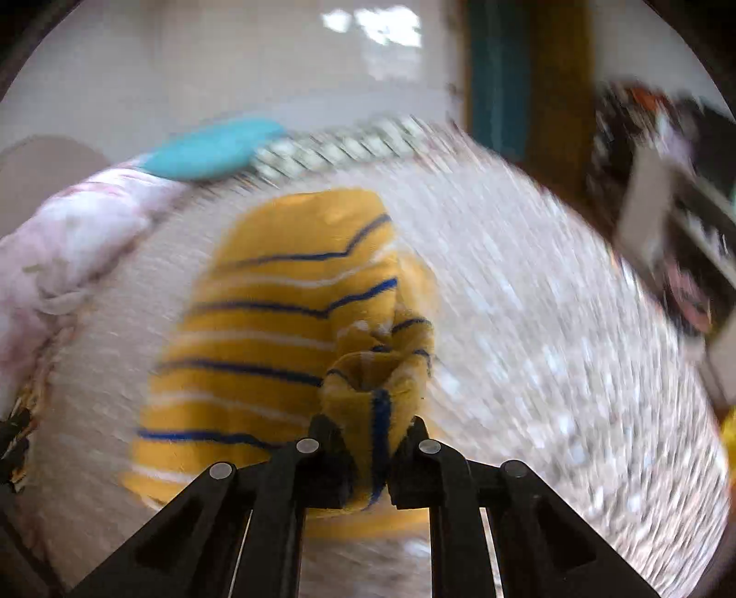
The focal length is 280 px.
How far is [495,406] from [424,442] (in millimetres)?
127

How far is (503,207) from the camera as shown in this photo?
387mm

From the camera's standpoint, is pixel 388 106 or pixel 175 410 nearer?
pixel 175 410

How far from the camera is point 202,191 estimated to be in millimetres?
693

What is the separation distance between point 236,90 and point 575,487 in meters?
2.380

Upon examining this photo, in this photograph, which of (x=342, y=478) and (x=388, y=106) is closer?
(x=342, y=478)

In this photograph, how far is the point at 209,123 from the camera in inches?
59.70

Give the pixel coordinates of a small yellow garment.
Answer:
(281,330)

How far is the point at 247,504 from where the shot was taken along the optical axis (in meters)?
0.061

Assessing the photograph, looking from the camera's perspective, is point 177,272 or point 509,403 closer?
point 509,403

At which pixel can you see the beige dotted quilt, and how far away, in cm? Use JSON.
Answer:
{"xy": [529, 321], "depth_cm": 22.6}

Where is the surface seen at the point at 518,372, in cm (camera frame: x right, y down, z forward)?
(12.0, 4.3, 19.3)

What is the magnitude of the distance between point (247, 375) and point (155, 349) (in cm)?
19.7

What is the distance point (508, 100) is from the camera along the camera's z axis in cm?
208.1

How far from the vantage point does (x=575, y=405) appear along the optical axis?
163 mm

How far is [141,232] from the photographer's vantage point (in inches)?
21.64

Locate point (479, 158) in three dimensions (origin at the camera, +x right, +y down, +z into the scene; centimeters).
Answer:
(30.2, -41.5, 60.9)

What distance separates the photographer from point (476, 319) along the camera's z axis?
0.775 ft

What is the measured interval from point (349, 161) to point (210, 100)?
1814mm
